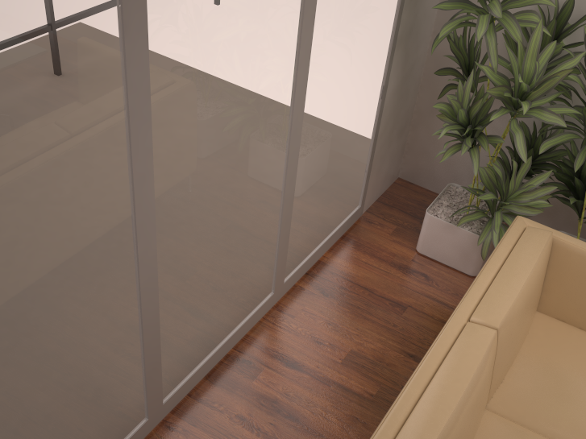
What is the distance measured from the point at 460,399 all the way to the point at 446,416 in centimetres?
10

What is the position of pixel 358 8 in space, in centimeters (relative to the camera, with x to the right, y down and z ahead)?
(31, -98, 336)

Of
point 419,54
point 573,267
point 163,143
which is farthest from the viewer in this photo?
point 419,54

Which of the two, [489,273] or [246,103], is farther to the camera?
[489,273]

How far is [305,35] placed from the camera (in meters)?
2.99

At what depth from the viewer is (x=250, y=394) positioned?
344 centimetres

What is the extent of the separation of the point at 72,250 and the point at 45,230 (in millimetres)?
159

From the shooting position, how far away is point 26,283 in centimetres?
211

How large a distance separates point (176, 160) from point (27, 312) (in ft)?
2.40

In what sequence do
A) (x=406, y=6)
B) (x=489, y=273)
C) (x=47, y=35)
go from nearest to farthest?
(x=47, y=35), (x=489, y=273), (x=406, y=6)

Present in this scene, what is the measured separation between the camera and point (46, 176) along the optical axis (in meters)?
2.01

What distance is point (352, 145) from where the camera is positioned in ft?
13.2

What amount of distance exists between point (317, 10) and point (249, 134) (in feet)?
1.97

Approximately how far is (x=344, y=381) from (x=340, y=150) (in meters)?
1.24

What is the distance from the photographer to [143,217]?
248 cm

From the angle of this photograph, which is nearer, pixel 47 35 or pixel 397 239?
pixel 47 35

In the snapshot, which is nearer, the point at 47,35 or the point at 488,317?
the point at 47,35

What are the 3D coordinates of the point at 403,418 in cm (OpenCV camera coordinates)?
(38, 69, 243)

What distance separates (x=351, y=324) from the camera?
3889 mm

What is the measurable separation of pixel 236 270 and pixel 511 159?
77.0 inches

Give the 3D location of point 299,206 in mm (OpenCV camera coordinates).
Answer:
(34, -65, 3690)

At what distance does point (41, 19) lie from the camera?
5.89ft

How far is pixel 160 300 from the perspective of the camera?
111 inches
